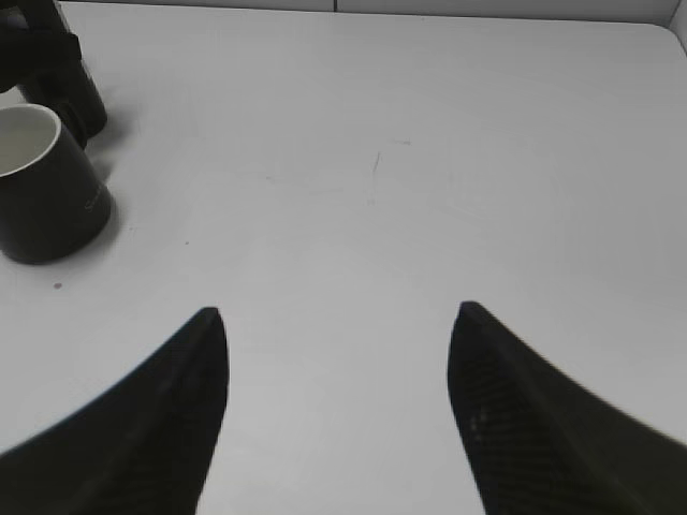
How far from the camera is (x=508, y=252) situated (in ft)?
1.329

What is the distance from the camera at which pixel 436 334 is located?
36.3cm

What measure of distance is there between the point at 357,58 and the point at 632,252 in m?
0.339

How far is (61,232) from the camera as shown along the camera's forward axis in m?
0.394

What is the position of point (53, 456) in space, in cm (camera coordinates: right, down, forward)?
(-3.7, 2.7, 6.6)

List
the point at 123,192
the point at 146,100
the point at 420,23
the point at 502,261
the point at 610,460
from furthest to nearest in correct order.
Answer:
1. the point at 420,23
2. the point at 146,100
3. the point at 123,192
4. the point at 502,261
5. the point at 610,460

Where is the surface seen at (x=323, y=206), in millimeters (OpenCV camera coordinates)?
(-19, -26, 441)

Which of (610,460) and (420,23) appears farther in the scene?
(420,23)

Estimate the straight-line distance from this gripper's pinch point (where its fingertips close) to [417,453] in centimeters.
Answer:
22.3

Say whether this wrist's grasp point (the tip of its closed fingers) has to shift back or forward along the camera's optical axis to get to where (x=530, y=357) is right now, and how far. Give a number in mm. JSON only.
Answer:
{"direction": "back", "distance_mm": 27}

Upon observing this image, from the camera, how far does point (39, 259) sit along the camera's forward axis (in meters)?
0.406

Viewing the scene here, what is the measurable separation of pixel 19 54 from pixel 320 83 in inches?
10.47

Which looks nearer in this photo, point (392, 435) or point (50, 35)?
point (392, 435)

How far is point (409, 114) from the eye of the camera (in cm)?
51.4

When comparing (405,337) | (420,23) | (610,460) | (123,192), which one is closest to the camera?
(610,460)

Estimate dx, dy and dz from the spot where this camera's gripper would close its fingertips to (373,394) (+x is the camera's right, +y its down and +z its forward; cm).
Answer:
(1.9, 7.5, 21.6)

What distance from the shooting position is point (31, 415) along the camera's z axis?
33.6cm

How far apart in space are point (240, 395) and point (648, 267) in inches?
12.05

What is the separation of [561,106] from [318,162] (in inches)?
9.63

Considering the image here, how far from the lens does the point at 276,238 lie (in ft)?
1.380

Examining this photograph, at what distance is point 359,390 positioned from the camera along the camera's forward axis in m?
0.339

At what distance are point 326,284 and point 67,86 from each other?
0.975 ft

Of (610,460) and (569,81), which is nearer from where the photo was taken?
(610,460)

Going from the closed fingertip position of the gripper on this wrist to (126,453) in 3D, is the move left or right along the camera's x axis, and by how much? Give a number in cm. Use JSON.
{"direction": "left", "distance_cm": 2.7}

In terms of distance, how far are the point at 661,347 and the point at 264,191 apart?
12.53 inches

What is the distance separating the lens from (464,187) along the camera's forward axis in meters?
0.450

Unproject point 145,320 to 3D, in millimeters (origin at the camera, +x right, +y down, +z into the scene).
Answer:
(-143, 59, 377)
